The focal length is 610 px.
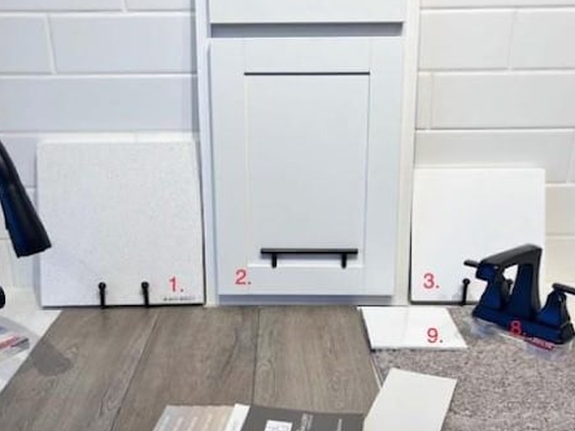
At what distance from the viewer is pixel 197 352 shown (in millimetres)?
991

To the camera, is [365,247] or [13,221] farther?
[365,247]

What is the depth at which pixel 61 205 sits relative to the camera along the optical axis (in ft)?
3.75

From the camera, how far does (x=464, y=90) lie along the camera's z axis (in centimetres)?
114

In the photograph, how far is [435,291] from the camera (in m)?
1.17

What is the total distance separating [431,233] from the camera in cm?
117

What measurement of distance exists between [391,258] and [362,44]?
387 mm

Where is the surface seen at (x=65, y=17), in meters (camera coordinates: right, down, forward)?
(-0.39, -0.35, 1.10)

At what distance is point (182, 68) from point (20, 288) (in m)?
0.55

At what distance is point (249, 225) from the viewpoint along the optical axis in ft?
3.71

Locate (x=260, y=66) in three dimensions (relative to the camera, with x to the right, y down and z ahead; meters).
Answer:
(-0.05, -0.26, 1.07)

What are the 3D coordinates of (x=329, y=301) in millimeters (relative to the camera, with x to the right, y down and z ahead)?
(80, 166, 1170)

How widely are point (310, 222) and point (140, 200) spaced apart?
32cm

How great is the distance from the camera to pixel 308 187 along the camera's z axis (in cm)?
111

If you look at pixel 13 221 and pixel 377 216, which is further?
pixel 377 216

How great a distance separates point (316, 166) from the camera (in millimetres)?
1105

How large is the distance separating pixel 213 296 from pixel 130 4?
0.55 meters

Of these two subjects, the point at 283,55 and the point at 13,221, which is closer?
the point at 13,221

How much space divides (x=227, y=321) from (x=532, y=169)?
645 mm

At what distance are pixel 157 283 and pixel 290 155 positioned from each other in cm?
35

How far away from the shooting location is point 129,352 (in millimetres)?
991
